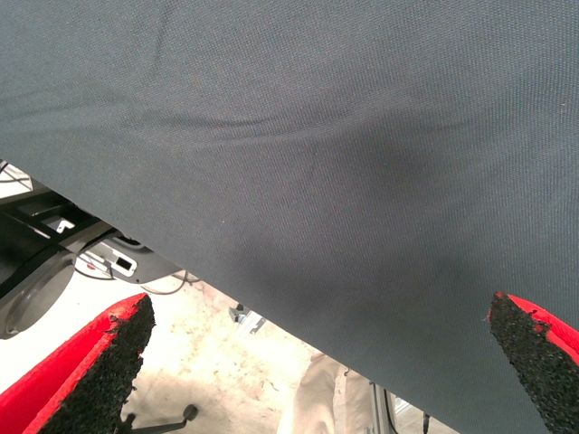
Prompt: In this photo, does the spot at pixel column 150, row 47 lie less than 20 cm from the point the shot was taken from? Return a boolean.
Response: true

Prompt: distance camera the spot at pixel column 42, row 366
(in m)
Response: 0.066 m

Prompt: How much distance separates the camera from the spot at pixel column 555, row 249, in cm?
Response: 15.7 cm

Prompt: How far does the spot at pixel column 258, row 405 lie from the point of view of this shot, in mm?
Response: 1646 mm

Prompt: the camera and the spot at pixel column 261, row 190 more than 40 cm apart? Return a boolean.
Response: false

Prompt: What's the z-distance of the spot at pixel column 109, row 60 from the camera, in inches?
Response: 5.5 in

